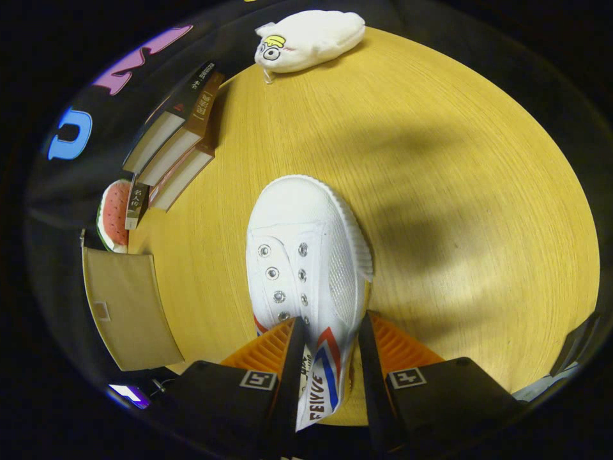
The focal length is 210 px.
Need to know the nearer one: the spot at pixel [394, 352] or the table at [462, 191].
The spot at pixel [394, 352]
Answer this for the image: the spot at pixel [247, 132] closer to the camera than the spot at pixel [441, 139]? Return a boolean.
False
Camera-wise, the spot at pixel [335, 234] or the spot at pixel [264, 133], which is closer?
The spot at pixel [335, 234]
